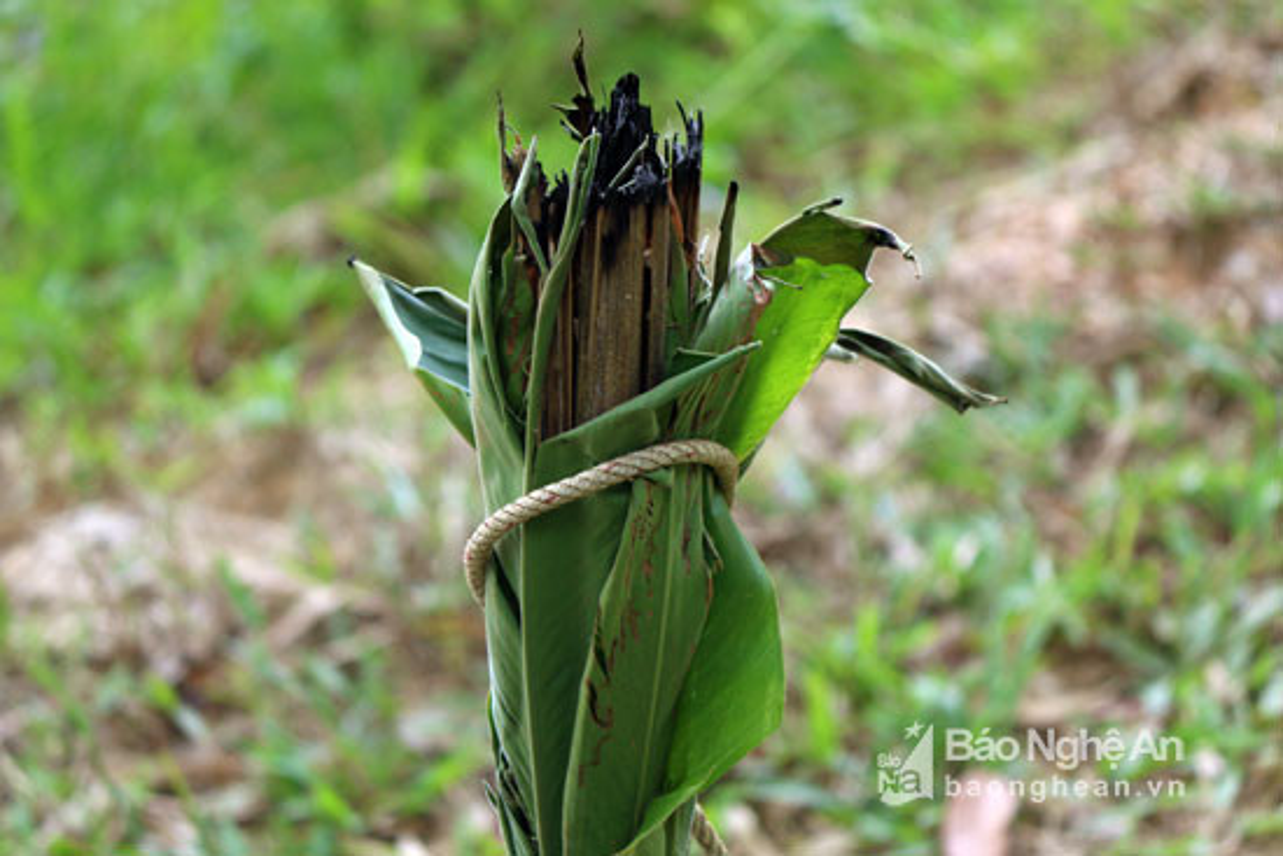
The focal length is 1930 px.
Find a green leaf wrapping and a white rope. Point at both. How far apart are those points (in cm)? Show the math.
Green leaf wrapping: pixel (425, 339), depth ≈ 70.7 cm
White rope: pixel (586, 490), depth ≈ 63.5 cm
Difference in the image plane ≈ 8.1 cm
Depth difference = 70.7 - 63.5 = 7.2 cm
Straight-line distance = √(difference in the image plane² + depth difference²) = √(8.1² + 7.2²) = 10.8 cm
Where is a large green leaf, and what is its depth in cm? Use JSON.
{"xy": [796, 311], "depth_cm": 66.8}
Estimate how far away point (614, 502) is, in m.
0.650
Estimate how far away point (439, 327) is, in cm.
71.4
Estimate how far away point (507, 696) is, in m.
0.692
